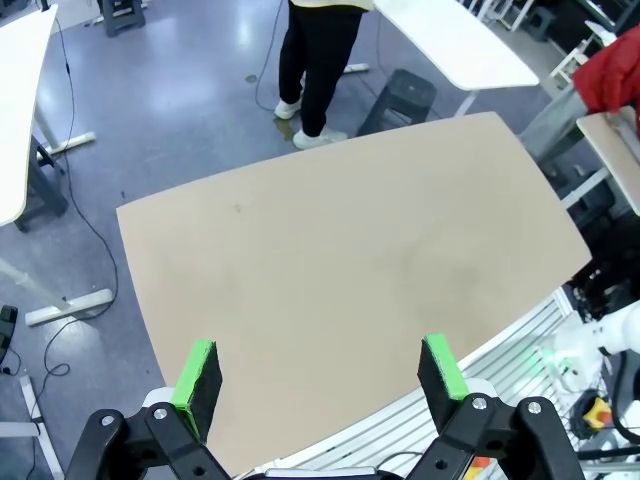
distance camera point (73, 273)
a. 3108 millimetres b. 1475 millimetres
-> b. 1475 millimetres
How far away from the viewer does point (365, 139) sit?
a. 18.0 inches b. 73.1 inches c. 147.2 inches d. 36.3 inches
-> d. 36.3 inches
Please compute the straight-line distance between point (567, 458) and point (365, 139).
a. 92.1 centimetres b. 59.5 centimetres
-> a. 92.1 centimetres
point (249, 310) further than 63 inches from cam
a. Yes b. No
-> b. No
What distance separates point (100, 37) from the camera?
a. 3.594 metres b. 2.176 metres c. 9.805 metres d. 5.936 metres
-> b. 2.176 metres
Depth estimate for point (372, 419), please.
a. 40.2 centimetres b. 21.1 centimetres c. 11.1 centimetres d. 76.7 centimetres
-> d. 76.7 centimetres
